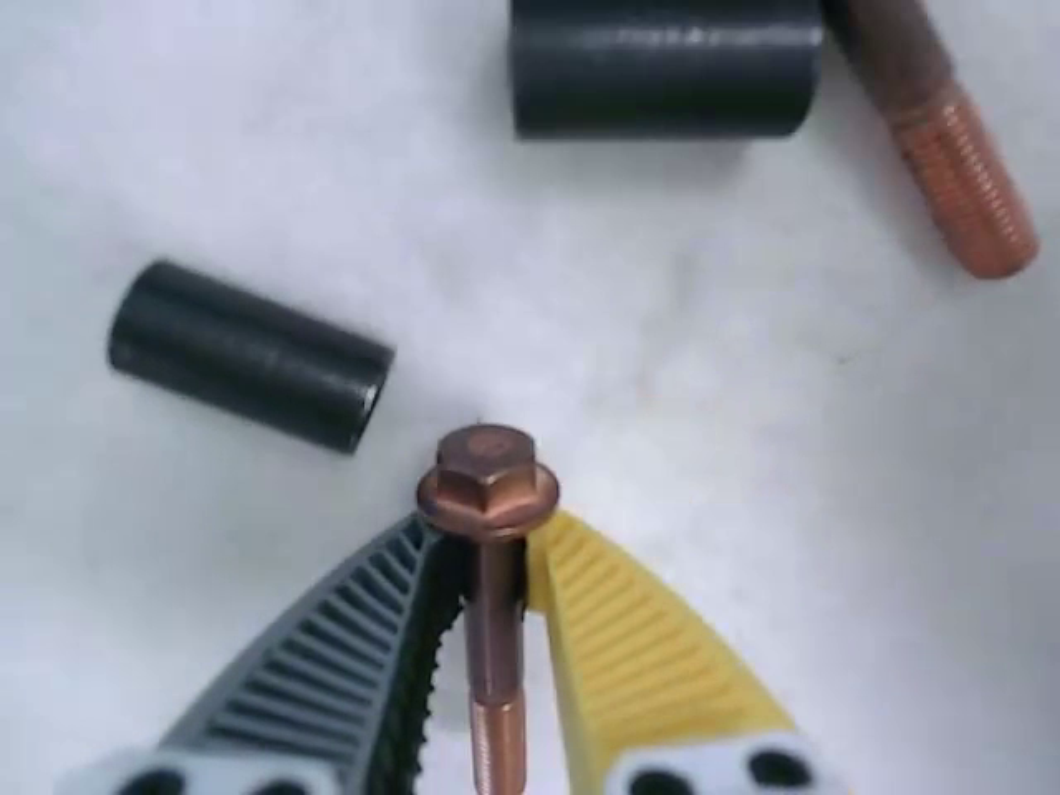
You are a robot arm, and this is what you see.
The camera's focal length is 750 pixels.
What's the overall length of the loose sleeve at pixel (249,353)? Approximately 0.03 m.
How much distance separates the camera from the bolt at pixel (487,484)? Approximately 0.10 m.
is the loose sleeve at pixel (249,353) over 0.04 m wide No.
